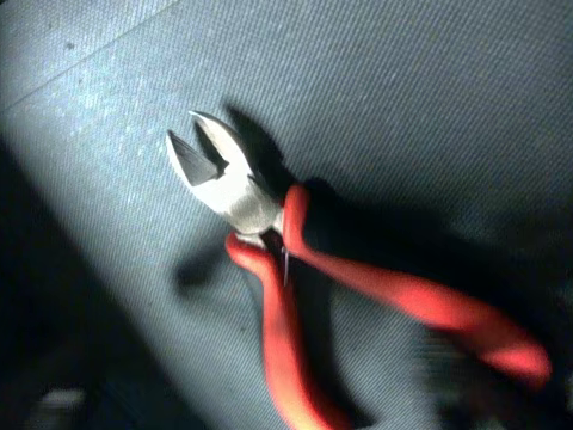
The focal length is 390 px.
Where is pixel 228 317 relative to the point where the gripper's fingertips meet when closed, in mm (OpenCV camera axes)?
(-10, -3, 24)

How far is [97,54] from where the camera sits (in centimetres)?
8.6

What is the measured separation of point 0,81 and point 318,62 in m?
0.080

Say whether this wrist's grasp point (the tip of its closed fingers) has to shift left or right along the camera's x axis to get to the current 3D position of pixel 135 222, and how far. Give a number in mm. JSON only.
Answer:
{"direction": "left", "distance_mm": 35}

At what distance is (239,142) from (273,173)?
12mm

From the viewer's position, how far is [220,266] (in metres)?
0.110

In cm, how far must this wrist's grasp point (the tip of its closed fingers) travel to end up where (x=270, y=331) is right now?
1.4

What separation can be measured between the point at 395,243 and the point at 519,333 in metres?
0.034

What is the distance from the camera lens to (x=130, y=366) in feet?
0.452

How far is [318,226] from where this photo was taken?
9.3 centimetres

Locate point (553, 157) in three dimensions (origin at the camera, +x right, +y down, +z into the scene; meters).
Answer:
(0.055, -0.012, 0.084)

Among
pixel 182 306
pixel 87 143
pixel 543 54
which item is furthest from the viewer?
pixel 182 306

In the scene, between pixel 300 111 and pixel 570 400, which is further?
pixel 570 400

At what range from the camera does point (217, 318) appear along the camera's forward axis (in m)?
0.120

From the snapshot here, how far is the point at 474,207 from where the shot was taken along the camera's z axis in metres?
0.091

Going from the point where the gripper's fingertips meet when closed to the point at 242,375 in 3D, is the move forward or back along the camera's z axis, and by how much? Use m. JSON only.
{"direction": "forward", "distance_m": 0.035}

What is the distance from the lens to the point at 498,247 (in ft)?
0.311

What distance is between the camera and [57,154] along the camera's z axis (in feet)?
0.327

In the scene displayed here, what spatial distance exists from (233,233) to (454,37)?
0.214 feet

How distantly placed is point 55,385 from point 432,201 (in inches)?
3.46

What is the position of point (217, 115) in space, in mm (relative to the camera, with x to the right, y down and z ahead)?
(-16, -23, 89)

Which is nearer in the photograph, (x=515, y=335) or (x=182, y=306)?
(x=515, y=335)

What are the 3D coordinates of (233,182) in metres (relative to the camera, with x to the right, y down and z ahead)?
(-0.013, -0.008, 0.091)

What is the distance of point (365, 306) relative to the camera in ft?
0.357

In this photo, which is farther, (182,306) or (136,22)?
(182,306)

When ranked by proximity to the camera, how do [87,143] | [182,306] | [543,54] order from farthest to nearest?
[182,306] > [87,143] > [543,54]

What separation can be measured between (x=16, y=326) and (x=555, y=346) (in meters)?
0.159
